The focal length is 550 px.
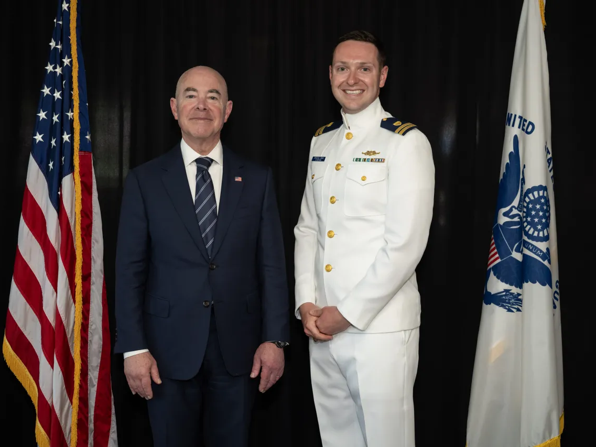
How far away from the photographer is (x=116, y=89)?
9.11ft

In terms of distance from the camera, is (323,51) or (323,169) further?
(323,51)

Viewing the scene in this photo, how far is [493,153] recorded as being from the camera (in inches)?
106

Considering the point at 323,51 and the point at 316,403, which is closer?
the point at 316,403

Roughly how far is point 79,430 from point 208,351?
0.86 meters

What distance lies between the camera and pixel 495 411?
236 cm

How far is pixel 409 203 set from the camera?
1.88 m

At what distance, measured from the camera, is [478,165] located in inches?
107

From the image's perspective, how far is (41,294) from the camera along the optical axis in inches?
95.3

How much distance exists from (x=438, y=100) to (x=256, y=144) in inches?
36.8

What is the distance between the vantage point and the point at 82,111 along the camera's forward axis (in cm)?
247

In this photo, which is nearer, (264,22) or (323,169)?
(323,169)

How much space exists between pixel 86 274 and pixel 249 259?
0.82 metres

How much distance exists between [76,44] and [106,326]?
127 cm

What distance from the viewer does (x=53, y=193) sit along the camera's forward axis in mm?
2404

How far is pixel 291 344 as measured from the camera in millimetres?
2802

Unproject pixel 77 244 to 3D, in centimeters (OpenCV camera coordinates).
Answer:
(-95, 9, 240)

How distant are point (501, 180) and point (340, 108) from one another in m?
0.87

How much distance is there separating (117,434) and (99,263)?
3.05 feet

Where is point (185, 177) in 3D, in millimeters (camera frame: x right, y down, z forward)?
(-415, -169, 2043)

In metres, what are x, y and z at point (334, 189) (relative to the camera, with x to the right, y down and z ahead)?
(0.14, -0.13, 2.06)
